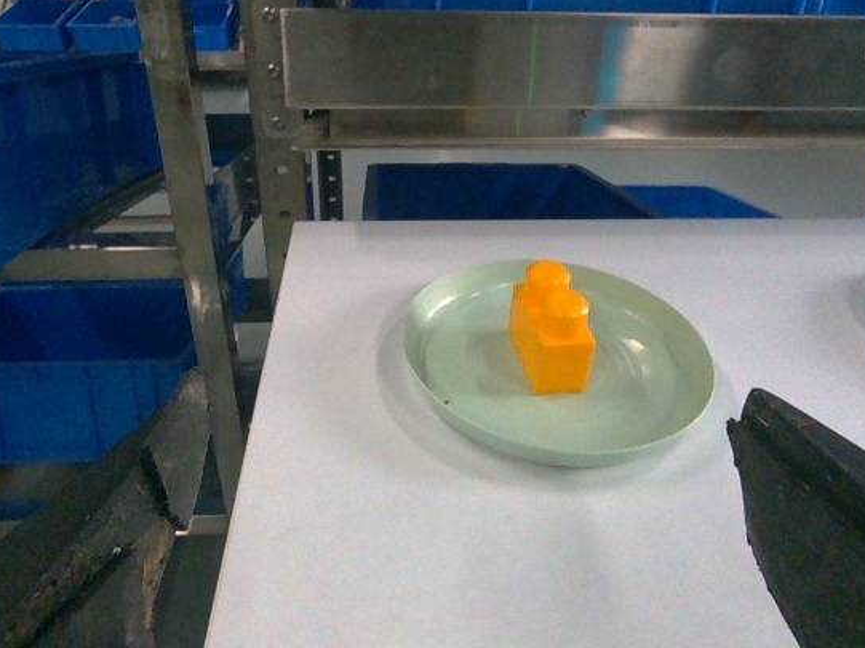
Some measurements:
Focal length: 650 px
- Which side edge of the image, left or right, would the green plate near (x=653, y=376) reach if pushed sideways along the longest route out?
- Left
- From which side should air be blown at the green plate near (x=653, y=376) to move it away from the photo's middle, left or right?
- Left
